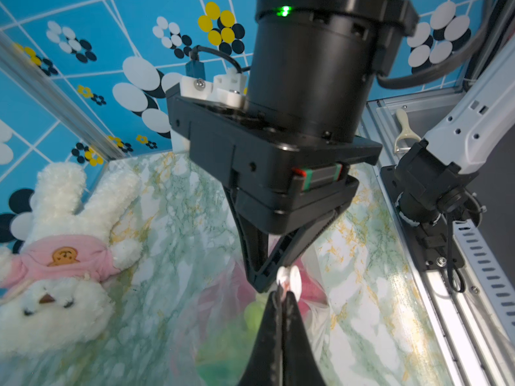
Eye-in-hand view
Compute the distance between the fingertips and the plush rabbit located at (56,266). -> approx. 444 mm
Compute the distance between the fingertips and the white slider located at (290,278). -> approx. 25 mm
